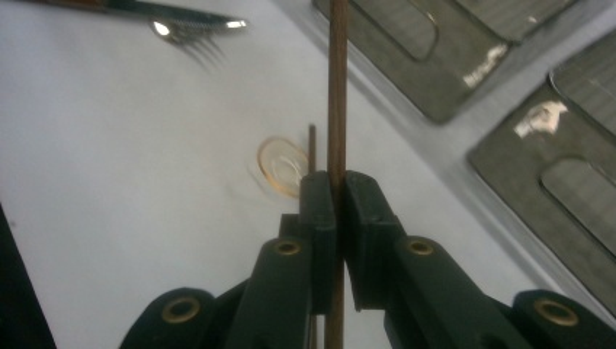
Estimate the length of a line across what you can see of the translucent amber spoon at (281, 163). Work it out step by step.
Physical span ≈ 3.2 cm
Endpoints: (271, 185), (293, 142)
Apparent span = √((293 - 271)² + (185 - 142)²) = 48 px
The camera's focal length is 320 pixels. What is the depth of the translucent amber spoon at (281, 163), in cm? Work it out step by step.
Distance = focal length · physical span / apparent span = 320 · 3.2 / 48 = 21.3 cm
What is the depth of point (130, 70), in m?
0.217
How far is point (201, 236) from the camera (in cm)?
17.6
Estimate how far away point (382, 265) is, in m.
0.074
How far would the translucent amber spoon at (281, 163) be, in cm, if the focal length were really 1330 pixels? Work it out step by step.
Distance = focal length · physical span / apparent span = 1330 · 3.2 / 48 = 88.7 cm
